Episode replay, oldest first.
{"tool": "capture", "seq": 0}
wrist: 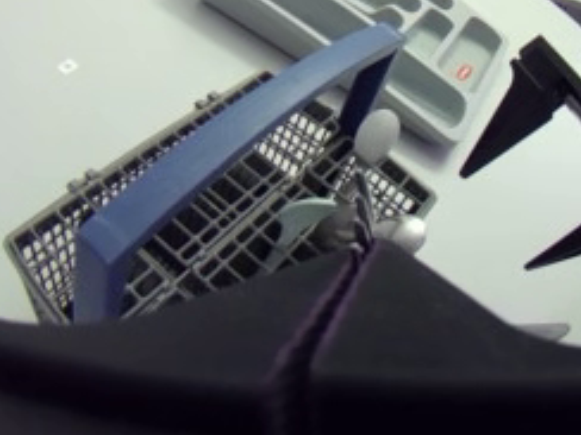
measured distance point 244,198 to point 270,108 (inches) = 4.0
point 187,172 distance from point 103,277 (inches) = 1.8
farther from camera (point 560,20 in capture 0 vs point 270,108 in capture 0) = point 560,20 in capture 0
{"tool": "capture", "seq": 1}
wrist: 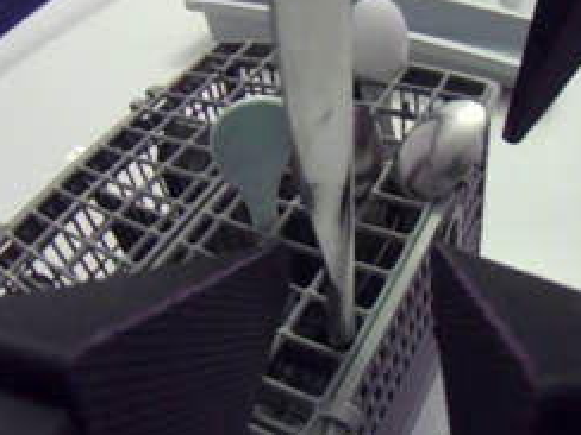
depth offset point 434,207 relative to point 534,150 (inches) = -7.1
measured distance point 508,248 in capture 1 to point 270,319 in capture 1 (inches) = 8.8
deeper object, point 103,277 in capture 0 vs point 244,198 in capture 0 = point 244,198 in capture 0
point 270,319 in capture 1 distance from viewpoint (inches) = 4.3
